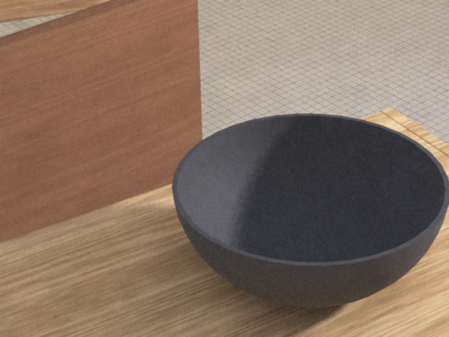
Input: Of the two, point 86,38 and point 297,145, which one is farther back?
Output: point 86,38
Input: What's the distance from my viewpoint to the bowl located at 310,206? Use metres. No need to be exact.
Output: 0.8 metres
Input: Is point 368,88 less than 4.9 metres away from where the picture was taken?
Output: yes
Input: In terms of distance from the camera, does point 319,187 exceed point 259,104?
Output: no
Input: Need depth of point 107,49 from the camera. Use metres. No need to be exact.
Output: 1.3 metres
